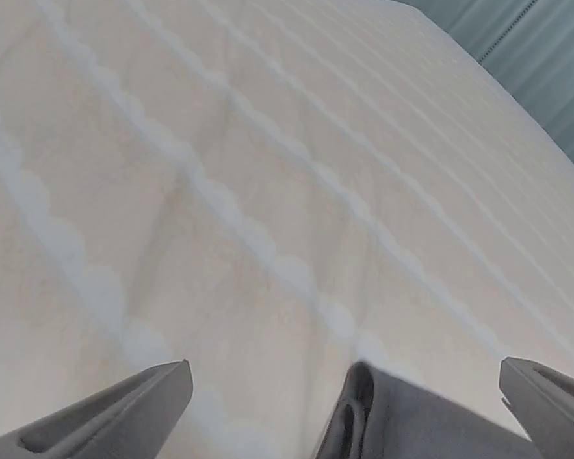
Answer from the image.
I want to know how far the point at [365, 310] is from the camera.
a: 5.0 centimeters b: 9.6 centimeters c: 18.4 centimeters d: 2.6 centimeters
c: 18.4 centimeters
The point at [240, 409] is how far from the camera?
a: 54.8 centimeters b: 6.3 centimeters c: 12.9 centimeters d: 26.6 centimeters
c: 12.9 centimeters
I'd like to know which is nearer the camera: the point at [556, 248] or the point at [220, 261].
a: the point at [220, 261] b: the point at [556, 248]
a: the point at [220, 261]
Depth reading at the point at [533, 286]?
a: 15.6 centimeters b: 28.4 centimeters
b: 28.4 centimeters
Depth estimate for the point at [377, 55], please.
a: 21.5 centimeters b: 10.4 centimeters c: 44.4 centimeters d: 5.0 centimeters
c: 44.4 centimeters
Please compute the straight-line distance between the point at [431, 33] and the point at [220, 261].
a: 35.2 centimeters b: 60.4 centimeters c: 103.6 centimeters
c: 103.6 centimeters
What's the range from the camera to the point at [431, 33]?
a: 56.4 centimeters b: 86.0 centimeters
b: 86.0 centimeters
